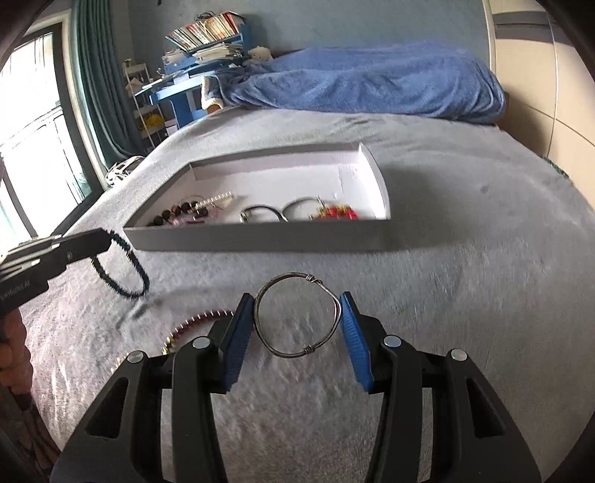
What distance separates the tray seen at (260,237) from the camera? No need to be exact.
20 centimetres.
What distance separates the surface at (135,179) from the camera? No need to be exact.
44 centimetres.
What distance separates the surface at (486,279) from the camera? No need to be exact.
15 centimetres.
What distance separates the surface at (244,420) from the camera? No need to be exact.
10 centimetres.
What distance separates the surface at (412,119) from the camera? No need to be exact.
61 centimetres.
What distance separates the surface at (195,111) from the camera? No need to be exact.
164 centimetres.
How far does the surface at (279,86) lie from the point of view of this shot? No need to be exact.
84 centimetres.
